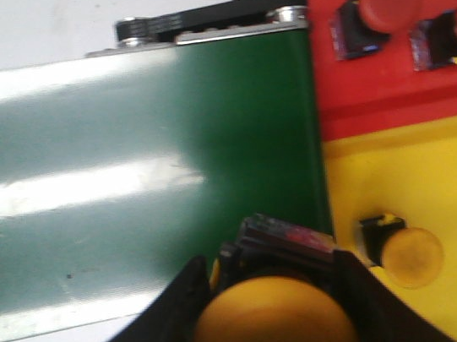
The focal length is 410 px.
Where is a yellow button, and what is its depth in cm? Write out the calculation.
Location: (411, 255)
Opposite edges: (391, 236), (434, 279)
Apparent size = sqrt((434 - 391)^2 + (279 - 236)^2) = 61 px
Actual size ≈ 3.7 cm
Depth = focal length * actual size / apparent size = 410 * 3.7 / 61 = 24.9 cm
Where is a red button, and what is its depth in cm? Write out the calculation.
Location: (389, 3)
Opposite edges: (359, 7), (420, 7)
Apparent size = 420 - 359 = 61 px
Actual size ≈ 3.6 cm
Depth = focal length * actual size / apparent size = 410 * 3.6 / 61 = 24.2 cm
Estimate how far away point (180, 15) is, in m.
0.253
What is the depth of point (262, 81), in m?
0.245
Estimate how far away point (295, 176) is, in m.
0.250
